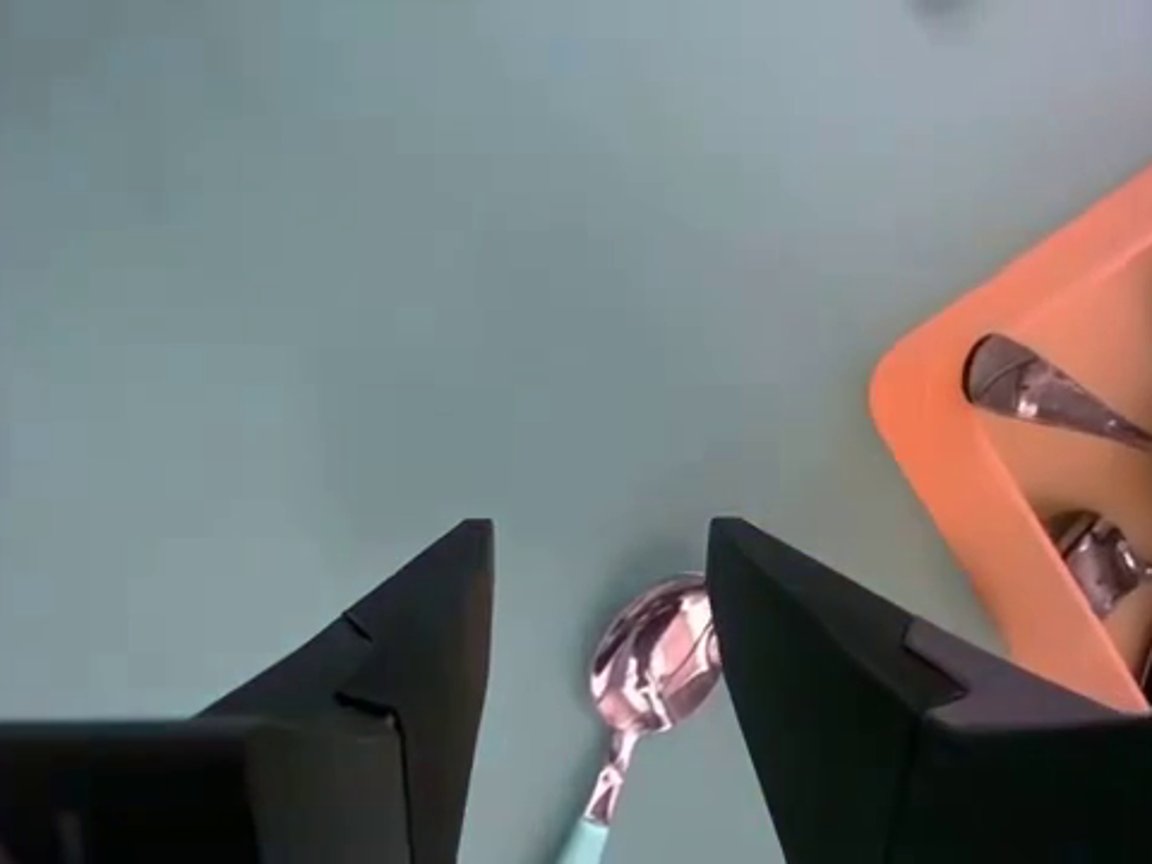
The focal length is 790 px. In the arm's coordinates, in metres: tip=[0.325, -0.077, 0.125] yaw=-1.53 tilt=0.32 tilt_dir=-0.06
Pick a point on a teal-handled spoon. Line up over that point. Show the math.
Teal-handled spoon: pixel (642, 673)
Where the gripper would land: (569, 473)
Error right in the image ≈ 0.021 m
Error up in the image ≈ -0.058 m
Image right, in the arm's axes = (cos(yaw), sin(yaw)) = (cos(-1.53), sin(-1.53)) = (0.041, -0.999)
Image up, in the arm's axes = (-sin(yaw), cos(yaw)) = (0.999, 0.041)
Move = error right × image right + error up × image up = 0.021 × (0.041, -0.999) + (-0.058) × (0.999, 0.041) = (-0.057, -0.023) m
Goal = tip + move = (0.325, -0.077) + (-0.057, -0.023) = (0.268, -0.100) m
Distance to move = √((-0.057)² + (-0.023)²) = 0.061 m
Already lined up (within 0.02 m)? 0.061 ≥ 0.02, so no
